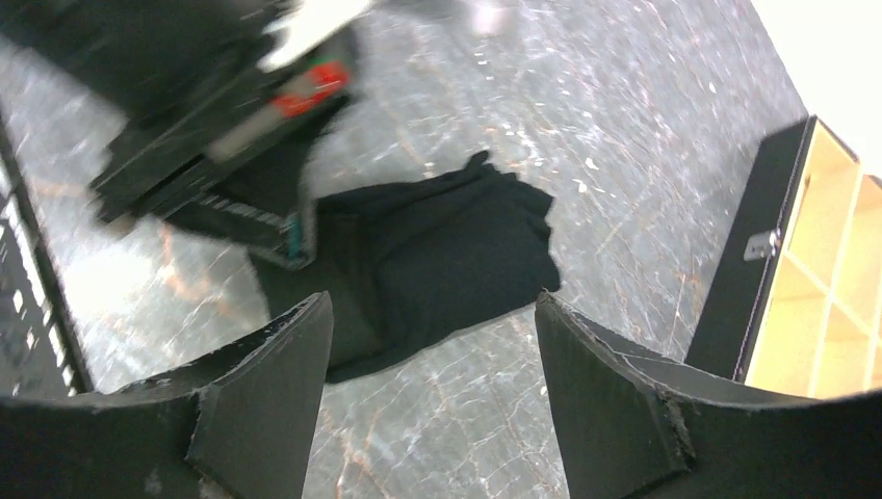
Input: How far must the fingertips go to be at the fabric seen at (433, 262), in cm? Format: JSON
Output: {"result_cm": 12}
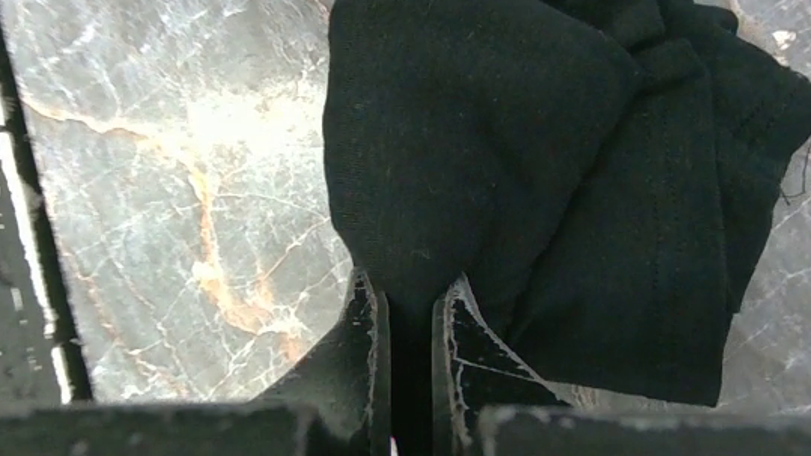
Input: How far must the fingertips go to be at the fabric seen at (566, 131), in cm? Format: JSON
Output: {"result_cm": 5}
